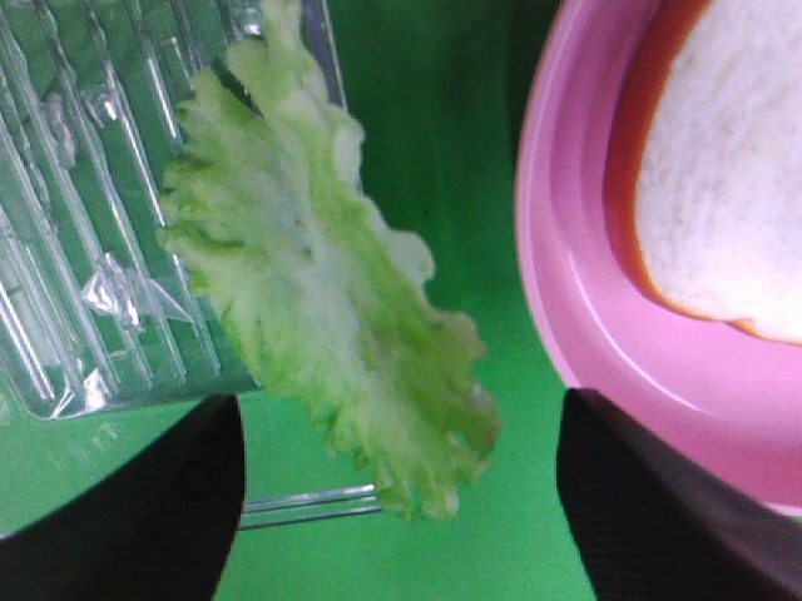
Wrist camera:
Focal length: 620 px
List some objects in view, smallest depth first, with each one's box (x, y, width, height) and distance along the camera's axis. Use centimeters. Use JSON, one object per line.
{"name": "bread slice", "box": [605, 0, 197, 343], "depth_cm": 14.8}
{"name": "green lettuce leaf", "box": [160, 0, 340, 518], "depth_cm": 15.2}
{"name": "clear plastic tray", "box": [0, 0, 342, 419], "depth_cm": 18.8}
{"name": "pink bowl", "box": [516, 0, 286, 512], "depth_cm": 19.0}

